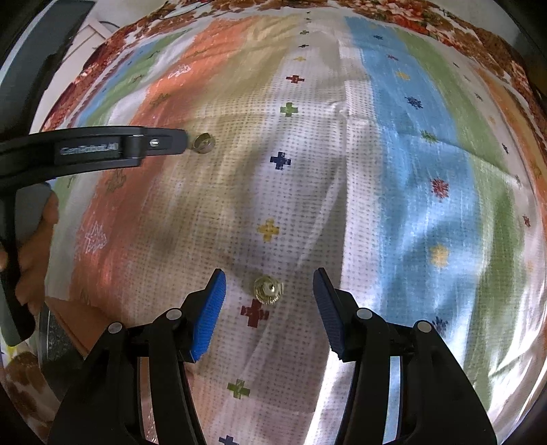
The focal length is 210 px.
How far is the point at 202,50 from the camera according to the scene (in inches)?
10.31

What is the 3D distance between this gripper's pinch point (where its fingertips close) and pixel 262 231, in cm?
3.7

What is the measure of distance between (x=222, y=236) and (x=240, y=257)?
0.070 ft

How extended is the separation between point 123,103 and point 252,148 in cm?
27.8

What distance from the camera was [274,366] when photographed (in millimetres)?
113

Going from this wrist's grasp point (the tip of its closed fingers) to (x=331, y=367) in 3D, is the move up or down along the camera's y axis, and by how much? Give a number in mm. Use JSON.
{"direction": "down", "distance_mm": 54}

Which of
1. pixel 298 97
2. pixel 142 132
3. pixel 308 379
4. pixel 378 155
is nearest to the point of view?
pixel 142 132

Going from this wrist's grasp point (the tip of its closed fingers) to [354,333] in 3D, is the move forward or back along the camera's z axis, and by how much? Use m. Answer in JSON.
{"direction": "back", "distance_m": 0.058}

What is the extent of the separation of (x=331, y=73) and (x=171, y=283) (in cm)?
26.2

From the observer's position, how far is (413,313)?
0.12 meters

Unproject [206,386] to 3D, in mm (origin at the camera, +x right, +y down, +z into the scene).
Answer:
(-48, 117, 113)

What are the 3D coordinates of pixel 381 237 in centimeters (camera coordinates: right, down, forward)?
(7.7, 0.9, 13.5)

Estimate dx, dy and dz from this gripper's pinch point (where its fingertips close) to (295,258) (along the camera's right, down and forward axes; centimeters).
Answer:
(1.4, -1.4, 0.9)

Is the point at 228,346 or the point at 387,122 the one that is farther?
the point at 387,122

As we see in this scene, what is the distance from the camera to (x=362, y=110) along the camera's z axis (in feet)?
0.54

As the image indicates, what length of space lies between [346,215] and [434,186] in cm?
8.9

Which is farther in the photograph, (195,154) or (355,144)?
(195,154)

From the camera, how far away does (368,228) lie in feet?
0.45

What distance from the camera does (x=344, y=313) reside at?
0.08m

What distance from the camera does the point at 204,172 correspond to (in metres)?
0.17

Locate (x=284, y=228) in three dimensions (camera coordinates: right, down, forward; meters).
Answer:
(0.008, 0.003, 0.145)

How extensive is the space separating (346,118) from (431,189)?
0.318ft

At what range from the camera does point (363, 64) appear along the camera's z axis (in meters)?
0.19

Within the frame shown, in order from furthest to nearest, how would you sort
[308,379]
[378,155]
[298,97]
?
1. [298,97]
2. [378,155]
3. [308,379]

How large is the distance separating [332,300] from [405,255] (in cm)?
8.1

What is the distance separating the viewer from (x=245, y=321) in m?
0.13

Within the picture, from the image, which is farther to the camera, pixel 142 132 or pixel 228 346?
pixel 228 346
